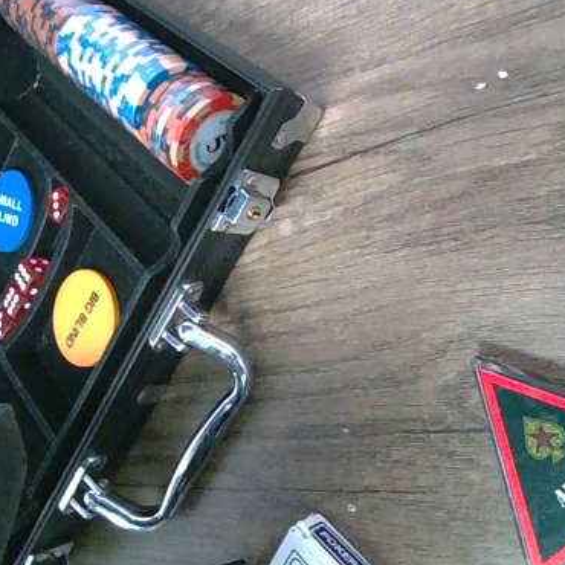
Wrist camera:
If the blue disc gets picked up only if it is not farther from the camera than the red-black triangle, does the blue disc get picked up?
[1] no [2] yes
1
Using a camera frame where z increases straight out from the lens, is the z value of the red-black triangle larger than that of the blue disc?
[1] yes [2] no
2
What sign is the case handle's horizontal offset from centre if rightward counts as positive, negative or positive?
[1] positive [2] negative
2
If I put my fingers on the left side of the blue disc, from the camera's view, are they between the blue disc and the case handle?
[1] no [2] yes
1
Looking through the camera, which side of the red-black triangle does the blue disc not sit on, left or right?
[1] left [2] right
2
If the picture stays fixed, which way must the frame move to put the red-black triangle in the centre, right or left?
[1] right [2] left
1
